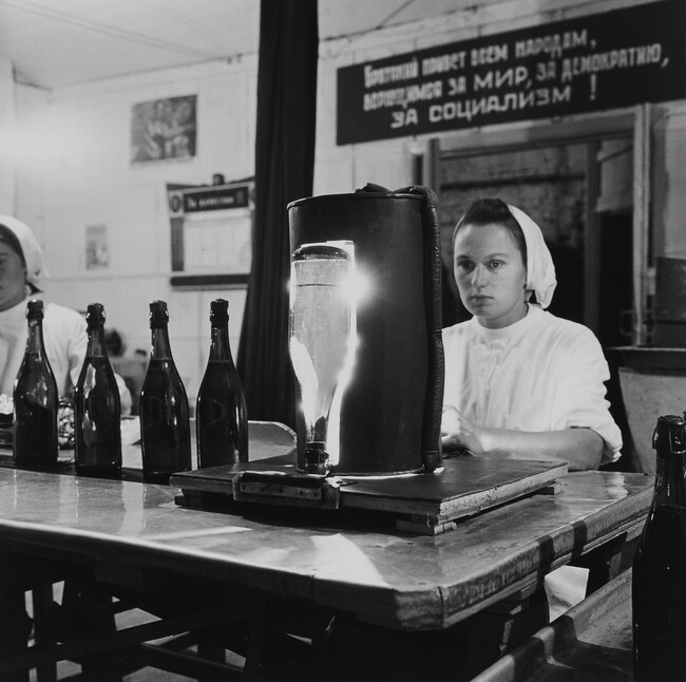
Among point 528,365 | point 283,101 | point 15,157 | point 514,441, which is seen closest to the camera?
point 514,441

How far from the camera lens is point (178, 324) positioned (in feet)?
16.2

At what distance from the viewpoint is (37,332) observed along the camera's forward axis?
1580mm

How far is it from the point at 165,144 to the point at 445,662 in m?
4.42

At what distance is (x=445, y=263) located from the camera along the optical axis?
161 inches

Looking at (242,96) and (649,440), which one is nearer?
(649,440)

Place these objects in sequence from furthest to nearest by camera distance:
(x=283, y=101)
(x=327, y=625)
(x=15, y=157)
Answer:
(x=15, y=157)
(x=283, y=101)
(x=327, y=625)

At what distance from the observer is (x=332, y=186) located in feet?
14.4

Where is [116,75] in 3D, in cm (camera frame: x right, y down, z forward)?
(-148, -173, 515)

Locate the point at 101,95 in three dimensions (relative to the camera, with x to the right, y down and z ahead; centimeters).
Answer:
(-160, -163, 523)

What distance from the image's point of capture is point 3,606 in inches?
52.7

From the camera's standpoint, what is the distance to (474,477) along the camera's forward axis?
952 mm

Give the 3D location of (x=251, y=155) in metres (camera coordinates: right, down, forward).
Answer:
(-0.54, -1.09, 4.65)

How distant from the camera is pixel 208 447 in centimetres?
130

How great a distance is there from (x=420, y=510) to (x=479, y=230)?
1.39 metres

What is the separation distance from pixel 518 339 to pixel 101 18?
3.32 m

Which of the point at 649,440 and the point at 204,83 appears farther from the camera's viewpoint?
the point at 204,83

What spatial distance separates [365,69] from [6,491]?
3.59m

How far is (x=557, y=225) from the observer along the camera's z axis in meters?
5.56

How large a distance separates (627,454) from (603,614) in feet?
8.05

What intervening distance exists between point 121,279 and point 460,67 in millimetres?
2556

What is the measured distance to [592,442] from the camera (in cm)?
174

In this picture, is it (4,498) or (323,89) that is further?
(323,89)
